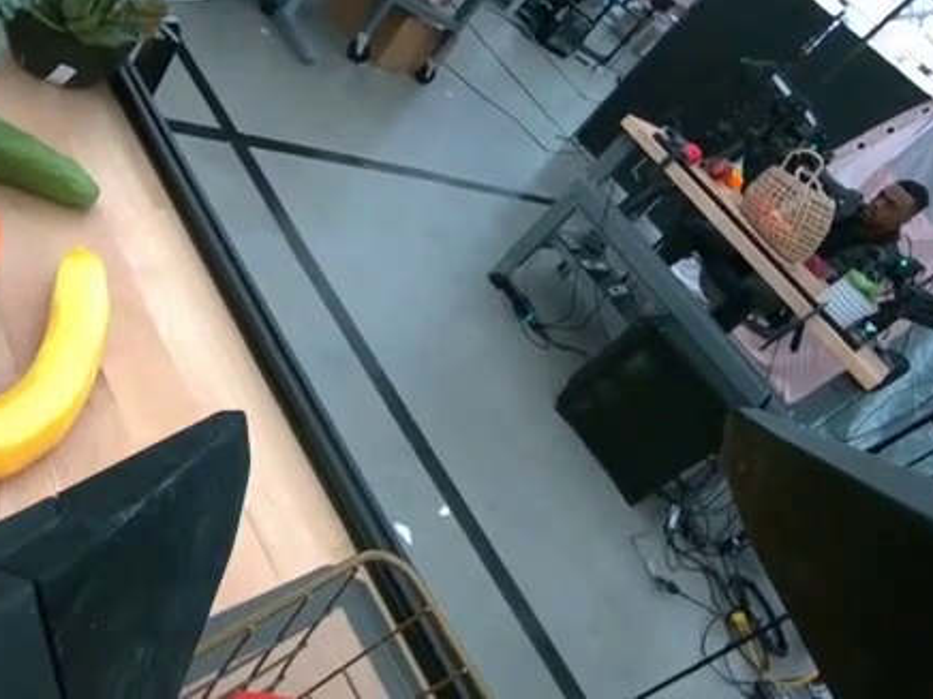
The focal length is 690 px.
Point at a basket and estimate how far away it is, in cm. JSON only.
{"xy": [788, 206], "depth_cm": 233.7}
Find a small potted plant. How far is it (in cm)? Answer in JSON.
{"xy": [52, 5], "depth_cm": 50.7}
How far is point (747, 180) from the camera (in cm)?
259.5
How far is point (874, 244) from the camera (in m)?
2.36
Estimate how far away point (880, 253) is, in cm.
233.9
